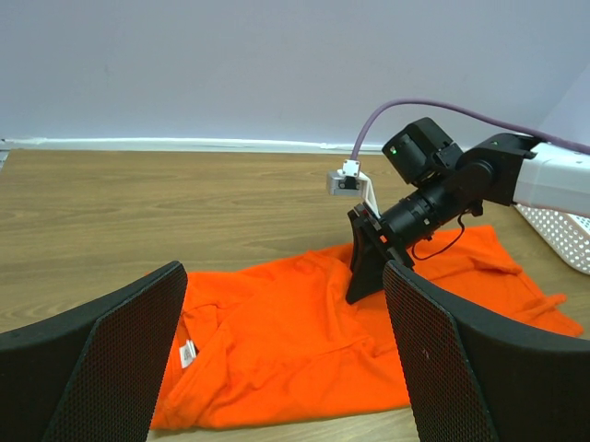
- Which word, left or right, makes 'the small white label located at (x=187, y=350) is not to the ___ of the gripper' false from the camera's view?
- Left.
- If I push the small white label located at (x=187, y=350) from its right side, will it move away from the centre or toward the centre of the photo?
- Away from the centre.
